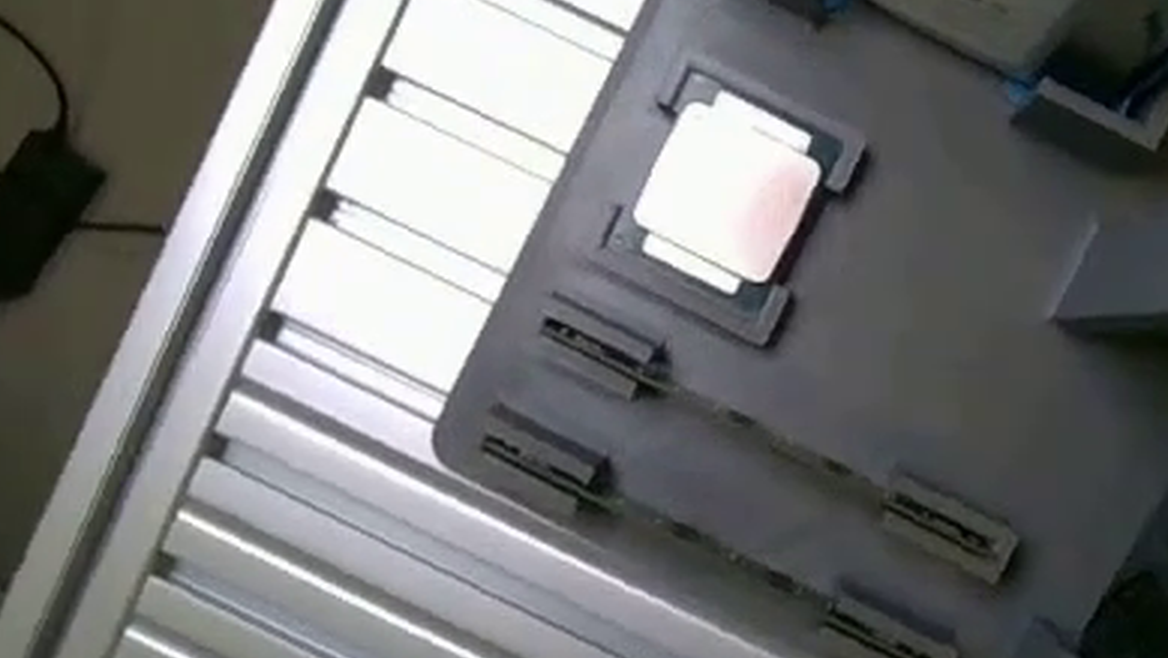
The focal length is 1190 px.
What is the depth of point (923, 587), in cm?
33.8
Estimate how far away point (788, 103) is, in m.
0.324
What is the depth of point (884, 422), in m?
0.337
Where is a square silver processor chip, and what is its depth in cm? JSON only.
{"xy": [725, 199], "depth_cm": 32.3}
